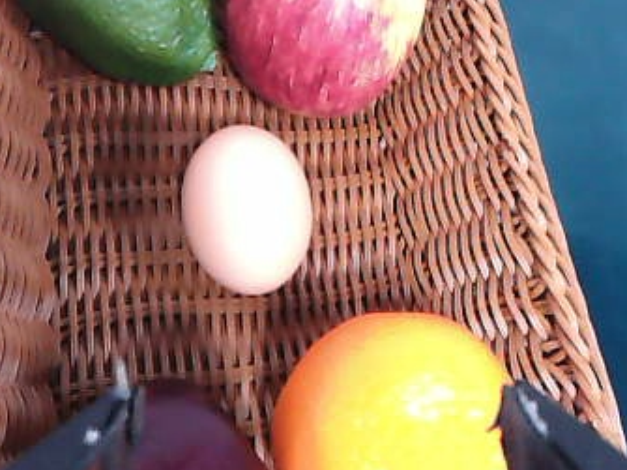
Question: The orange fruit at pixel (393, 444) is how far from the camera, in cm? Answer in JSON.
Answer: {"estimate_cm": 23.9}

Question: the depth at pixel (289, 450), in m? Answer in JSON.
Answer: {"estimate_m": 0.250}

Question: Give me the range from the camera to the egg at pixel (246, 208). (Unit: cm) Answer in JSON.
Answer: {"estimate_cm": 27.3}

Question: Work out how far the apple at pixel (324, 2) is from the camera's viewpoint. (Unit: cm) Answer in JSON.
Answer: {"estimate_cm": 27.3}

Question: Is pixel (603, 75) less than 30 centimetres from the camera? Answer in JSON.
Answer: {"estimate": false}

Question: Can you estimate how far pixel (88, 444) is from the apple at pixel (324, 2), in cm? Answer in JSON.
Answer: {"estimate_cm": 19.7}

